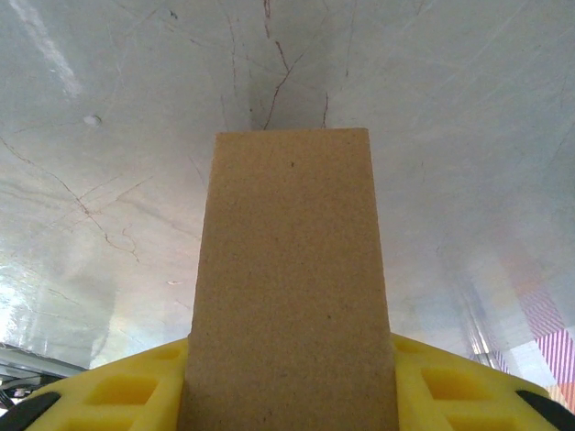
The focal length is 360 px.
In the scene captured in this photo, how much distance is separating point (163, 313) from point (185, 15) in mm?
234

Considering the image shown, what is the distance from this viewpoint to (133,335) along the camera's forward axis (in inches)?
12.38

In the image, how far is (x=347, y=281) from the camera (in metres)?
0.07

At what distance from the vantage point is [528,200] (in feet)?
0.62

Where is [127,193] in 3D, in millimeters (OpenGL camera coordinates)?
(-64, 9, -141)

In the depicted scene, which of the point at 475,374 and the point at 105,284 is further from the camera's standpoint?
the point at 105,284

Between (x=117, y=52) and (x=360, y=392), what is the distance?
0.10 metres

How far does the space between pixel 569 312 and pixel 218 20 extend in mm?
582

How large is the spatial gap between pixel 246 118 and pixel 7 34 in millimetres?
63

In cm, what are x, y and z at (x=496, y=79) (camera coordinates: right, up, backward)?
(6.7, 4.4, -11.5)

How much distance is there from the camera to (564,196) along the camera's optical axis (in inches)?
7.55

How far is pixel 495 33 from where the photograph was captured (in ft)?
0.33

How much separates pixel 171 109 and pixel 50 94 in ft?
0.11

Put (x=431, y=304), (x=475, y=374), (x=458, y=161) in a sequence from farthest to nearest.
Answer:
(x=431, y=304) > (x=458, y=161) > (x=475, y=374)

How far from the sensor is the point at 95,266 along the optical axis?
192mm

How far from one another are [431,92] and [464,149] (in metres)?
0.04

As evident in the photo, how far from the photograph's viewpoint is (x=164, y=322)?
0.962 feet

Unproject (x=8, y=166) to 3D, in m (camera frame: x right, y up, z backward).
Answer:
(-0.095, 0.017, -0.119)

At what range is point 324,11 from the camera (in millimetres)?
89

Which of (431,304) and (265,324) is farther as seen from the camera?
(431,304)

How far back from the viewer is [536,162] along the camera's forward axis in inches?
6.30

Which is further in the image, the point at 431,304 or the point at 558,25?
the point at 431,304

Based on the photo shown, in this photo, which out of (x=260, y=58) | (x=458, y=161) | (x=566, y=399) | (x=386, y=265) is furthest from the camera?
(x=566, y=399)
